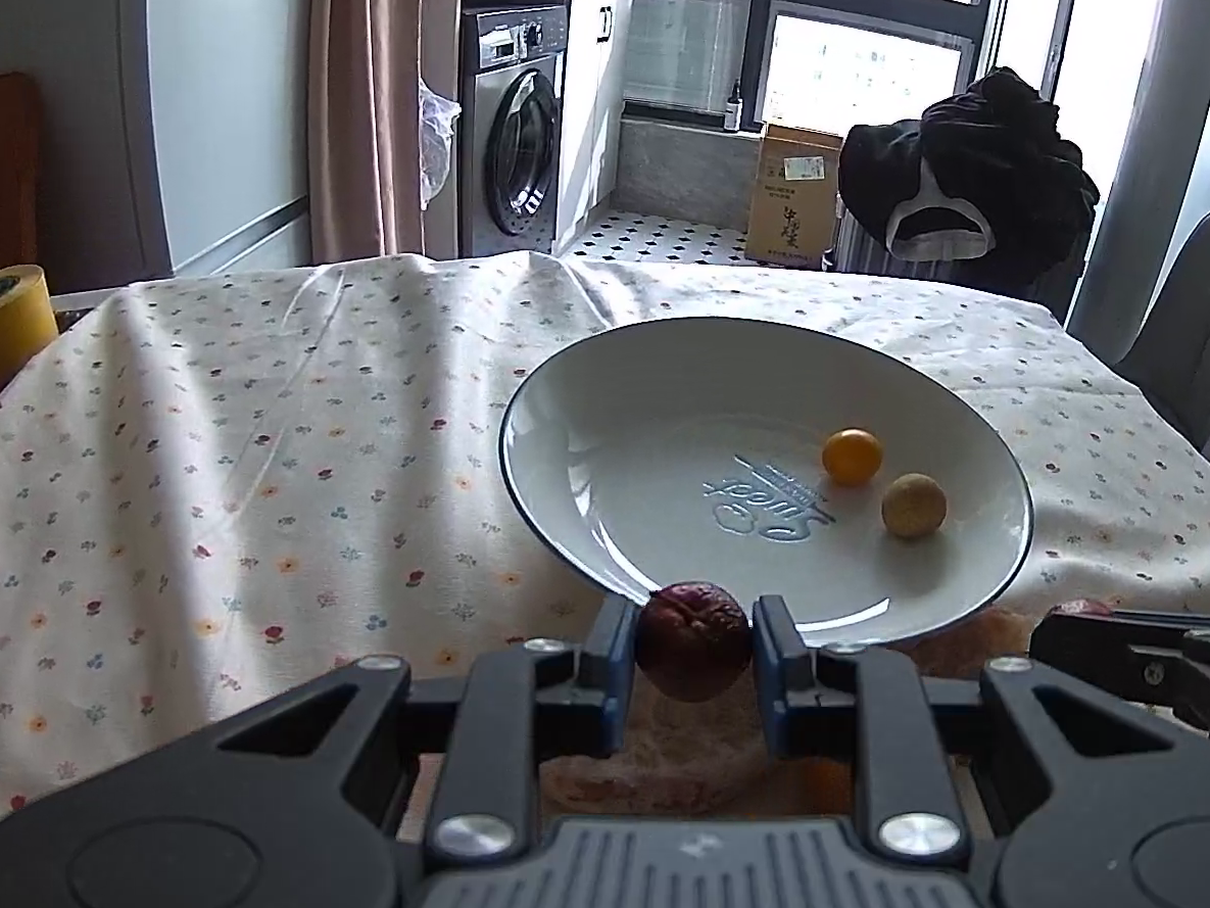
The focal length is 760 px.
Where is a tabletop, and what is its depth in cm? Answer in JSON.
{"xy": [228, 466], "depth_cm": 28.9}
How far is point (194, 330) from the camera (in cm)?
38.2
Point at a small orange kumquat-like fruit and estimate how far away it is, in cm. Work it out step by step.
Pixel: (853, 455)
Edges: (820, 458), (882, 458)
Apparent size = 882 - 820 = 62 px
Physical size ≈ 2.7 cm
Distance = focal length * physical size / apparent size = 760 * 2.7 / 62 = 33.1 cm
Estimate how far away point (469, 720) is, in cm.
7.8
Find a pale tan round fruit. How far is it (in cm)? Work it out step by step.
Pixel: (914, 507)
Edges: (914, 473), (914, 539)
Apparent size = 539 - 473 = 66 px
Physical size ≈ 2.7 cm
Distance = focal length * physical size / apparent size = 760 * 2.7 / 66 = 31.1 cm
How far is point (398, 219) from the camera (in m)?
1.232
